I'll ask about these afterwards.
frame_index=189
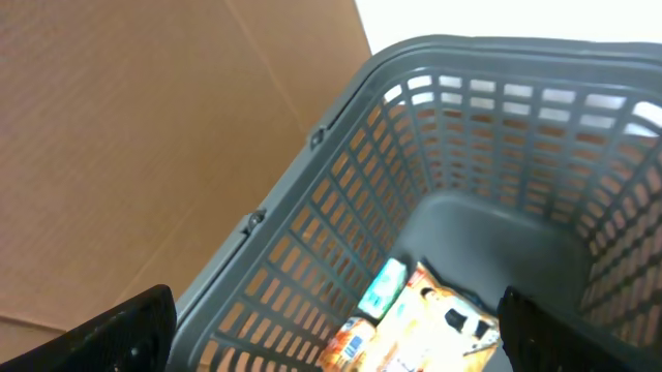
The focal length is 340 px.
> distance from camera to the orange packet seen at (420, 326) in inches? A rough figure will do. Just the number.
15
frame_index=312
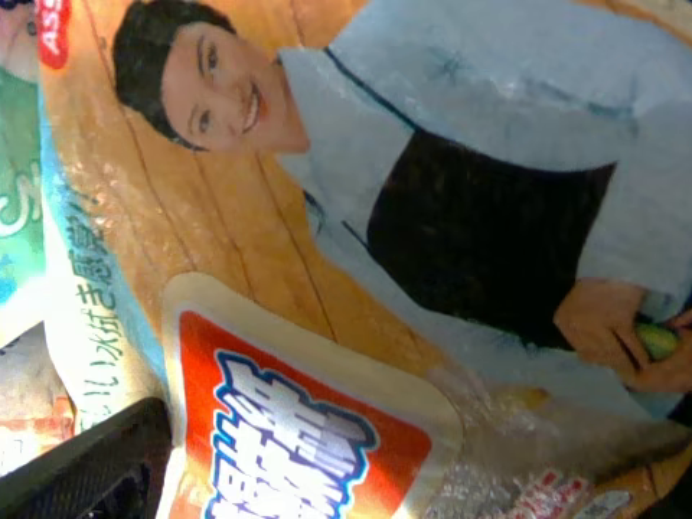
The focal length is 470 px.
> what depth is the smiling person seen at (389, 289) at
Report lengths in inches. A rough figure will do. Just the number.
2
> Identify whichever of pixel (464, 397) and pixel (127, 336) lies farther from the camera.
pixel (127, 336)
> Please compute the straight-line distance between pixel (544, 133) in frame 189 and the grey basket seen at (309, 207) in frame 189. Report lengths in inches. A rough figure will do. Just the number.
10
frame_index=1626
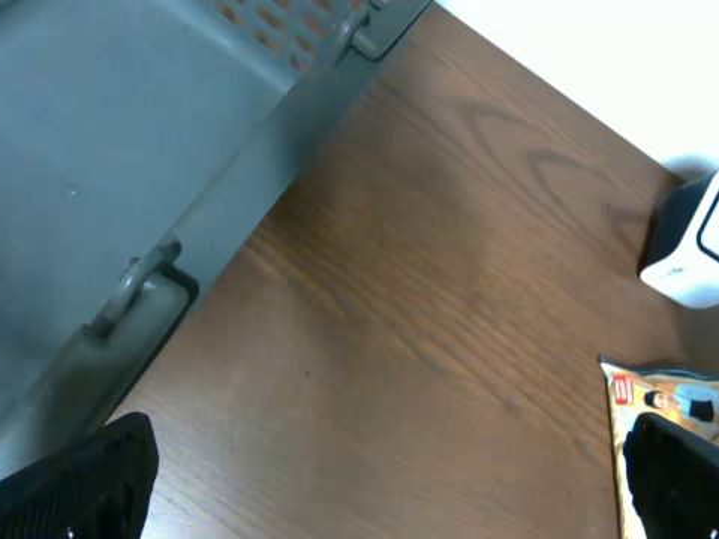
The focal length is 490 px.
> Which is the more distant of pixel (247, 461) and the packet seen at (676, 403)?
packet seen at (676, 403)
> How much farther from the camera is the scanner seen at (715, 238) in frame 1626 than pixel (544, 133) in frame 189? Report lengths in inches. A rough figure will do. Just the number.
4
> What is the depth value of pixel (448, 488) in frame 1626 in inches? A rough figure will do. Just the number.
16
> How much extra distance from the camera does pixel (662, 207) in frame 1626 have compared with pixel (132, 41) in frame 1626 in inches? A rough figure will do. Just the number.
5
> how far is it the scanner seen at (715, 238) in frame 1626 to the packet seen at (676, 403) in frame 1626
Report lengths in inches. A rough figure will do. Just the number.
7
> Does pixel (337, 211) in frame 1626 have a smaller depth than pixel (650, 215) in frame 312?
No.
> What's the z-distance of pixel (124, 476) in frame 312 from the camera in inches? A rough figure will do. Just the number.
3
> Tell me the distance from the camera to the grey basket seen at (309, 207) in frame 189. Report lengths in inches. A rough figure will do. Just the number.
13
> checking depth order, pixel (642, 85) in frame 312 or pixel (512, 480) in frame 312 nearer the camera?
pixel (642, 85) in frame 312
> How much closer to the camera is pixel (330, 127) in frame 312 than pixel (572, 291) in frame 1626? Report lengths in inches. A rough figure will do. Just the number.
17
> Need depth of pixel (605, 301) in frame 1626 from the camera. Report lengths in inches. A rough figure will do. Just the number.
19
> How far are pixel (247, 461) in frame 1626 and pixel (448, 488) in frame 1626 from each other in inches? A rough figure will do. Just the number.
7
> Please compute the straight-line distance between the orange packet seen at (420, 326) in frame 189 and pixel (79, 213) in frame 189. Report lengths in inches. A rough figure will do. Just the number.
15
